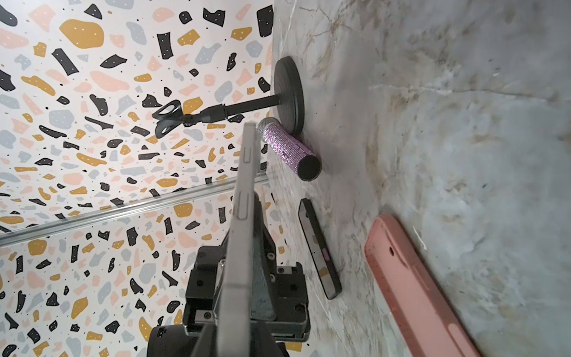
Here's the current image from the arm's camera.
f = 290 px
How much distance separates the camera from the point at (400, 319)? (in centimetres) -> 28.0 centimetres
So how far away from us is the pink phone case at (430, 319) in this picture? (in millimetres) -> 241 millimetres
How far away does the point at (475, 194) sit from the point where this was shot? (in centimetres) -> 17.7 centimetres
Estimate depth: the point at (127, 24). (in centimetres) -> 44.7 centimetres
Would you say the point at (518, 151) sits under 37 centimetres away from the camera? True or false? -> True
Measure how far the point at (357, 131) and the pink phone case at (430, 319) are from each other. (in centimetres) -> 15.5 centimetres
